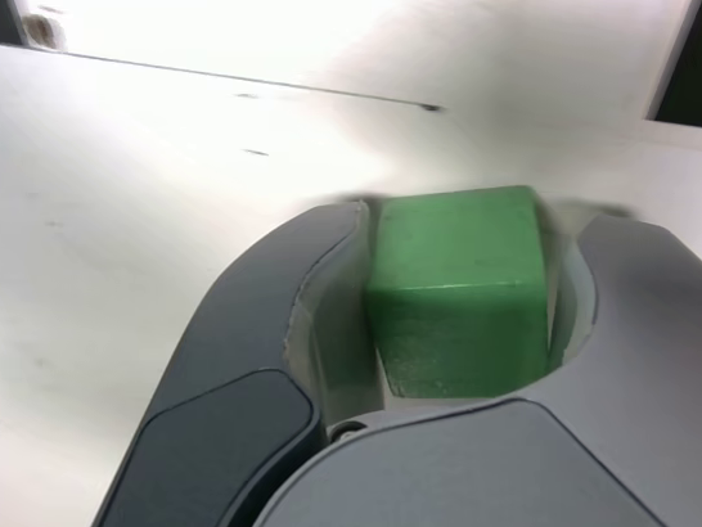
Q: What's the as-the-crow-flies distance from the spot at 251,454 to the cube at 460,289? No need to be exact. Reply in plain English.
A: Roughly 6 cm in a straight line.
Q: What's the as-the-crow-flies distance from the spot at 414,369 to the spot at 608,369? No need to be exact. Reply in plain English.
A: Roughly 7 cm in a straight line.
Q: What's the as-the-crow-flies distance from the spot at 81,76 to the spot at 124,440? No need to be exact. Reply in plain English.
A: Roughly 18 cm in a straight line.
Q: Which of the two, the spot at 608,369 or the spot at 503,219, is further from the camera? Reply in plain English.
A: The spot at 503,219 is further.
